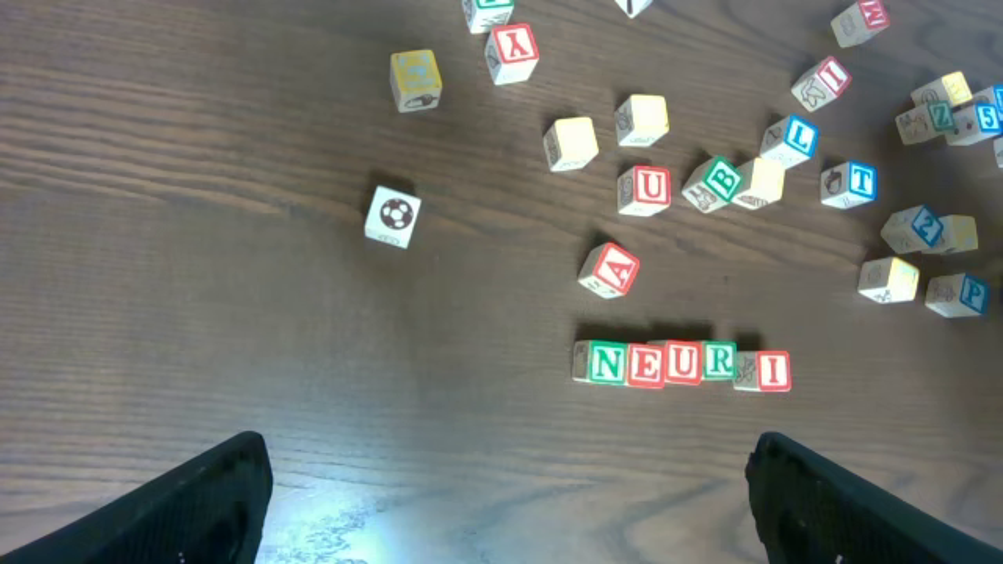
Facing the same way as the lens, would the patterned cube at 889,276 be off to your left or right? Right
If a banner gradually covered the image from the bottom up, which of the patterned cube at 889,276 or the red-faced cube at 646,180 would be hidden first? The patterned cube
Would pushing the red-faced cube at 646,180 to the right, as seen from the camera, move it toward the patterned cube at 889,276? Yes
